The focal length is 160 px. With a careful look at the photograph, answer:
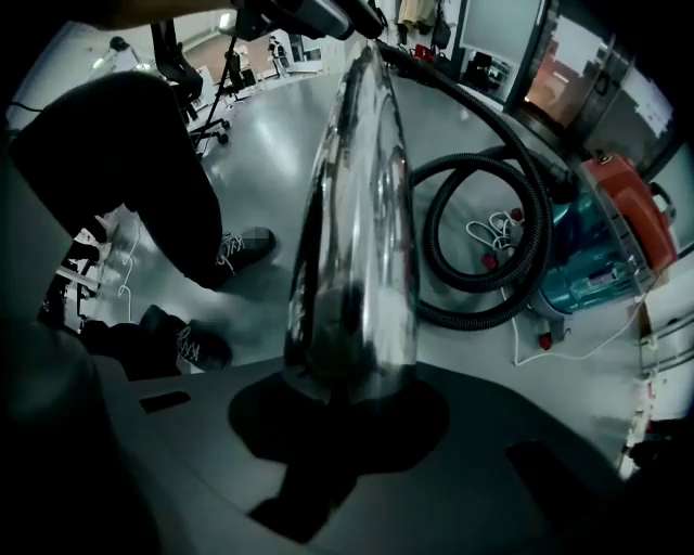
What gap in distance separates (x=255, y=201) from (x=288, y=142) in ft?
1.295

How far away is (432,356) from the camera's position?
12.87 inches

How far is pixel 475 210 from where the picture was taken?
461mm

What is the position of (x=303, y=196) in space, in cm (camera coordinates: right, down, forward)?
(-12.6, -24.6, 50.8)

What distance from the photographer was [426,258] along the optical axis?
0.404 metres

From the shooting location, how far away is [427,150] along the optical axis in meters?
0.585

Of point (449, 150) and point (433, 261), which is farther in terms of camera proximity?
point (449, 150)

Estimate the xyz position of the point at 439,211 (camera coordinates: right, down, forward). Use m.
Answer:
(0.263, -0.159, 0.386)

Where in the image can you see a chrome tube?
(352, 249)

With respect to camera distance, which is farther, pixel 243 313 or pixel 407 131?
pixel 407 131

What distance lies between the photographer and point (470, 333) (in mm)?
336

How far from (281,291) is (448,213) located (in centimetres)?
55.8

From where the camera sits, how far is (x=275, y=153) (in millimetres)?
623

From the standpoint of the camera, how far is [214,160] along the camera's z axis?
2.225 ft

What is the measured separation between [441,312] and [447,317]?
0.051ft

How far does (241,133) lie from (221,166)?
0.365 meters

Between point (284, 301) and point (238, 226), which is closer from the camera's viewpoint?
point (284, 301)

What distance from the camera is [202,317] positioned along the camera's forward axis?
1.266ft

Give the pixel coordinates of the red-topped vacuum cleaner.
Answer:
(608, 237)
